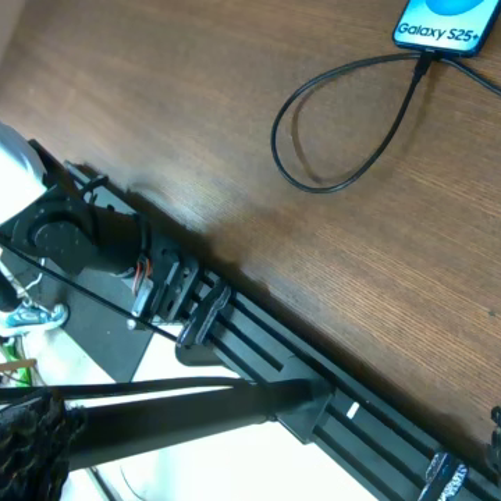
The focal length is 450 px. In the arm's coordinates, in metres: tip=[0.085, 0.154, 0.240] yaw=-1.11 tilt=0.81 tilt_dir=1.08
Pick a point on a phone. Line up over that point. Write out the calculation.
Phone: pixel (446, 27)
Spot straight below the gripper: (482, 366)
Offset right in the picture ≈ -0.004 m
Offset up in the picture ≈ 0.254 m
Picture right, in the arm's axes = (cos(yaw), sin(yaw)) = (cos(-1.11), sin(-1.11)) = (0.445, -0.896)
Picture up, in the arm's axes = (-sin(yaw), cos(yaw)) = (0.896, 0.445)
Move = offset right × picture right + offset up × picture up = -0.004 × (0.445, -0.896) + 0.254 × (0.896, 0.445) = (0.226, 0.117) m
Target = tip + move = (0.085, 0.154) + (0.226, 0.117) = (0.311, 0.271) m
Distance to move = √(0.226² + 0.117²) = 0.254 m
Lined up already (within 0.02 m)? 0.254 ≥ 0.02, so no
